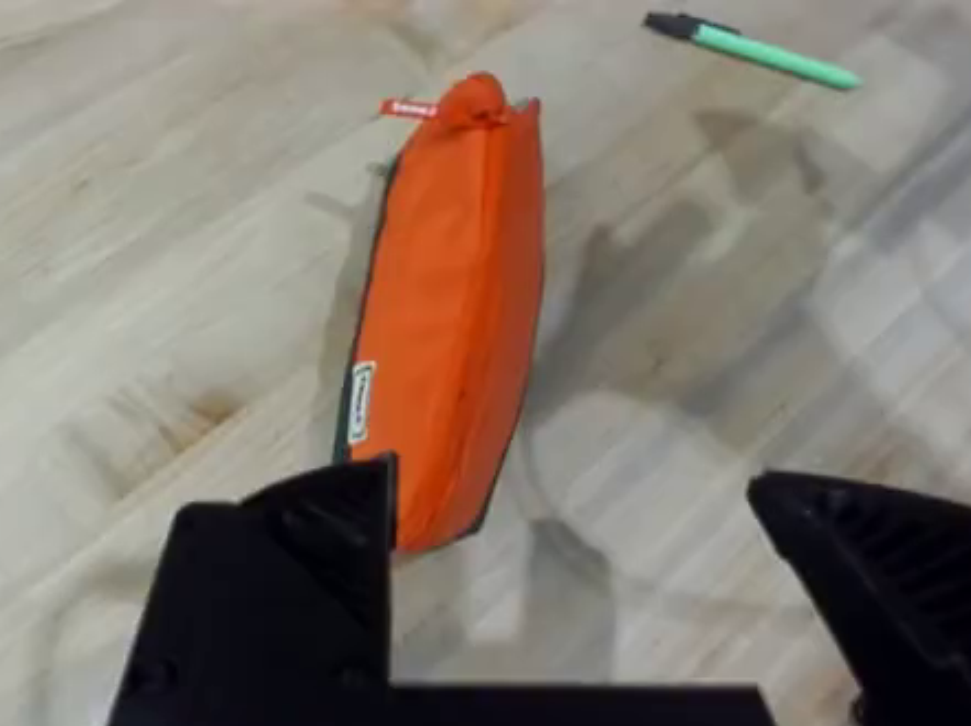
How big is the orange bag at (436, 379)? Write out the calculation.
Physical span ~ 22.0 cm
Endpoints: (400, 549), (499, 84)
Span in pixels = sqrt((499 - 400)**2 + (549 - 84)**2) = 475 px
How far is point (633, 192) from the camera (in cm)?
47.4
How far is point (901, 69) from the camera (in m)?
0.530
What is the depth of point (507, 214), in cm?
35.4
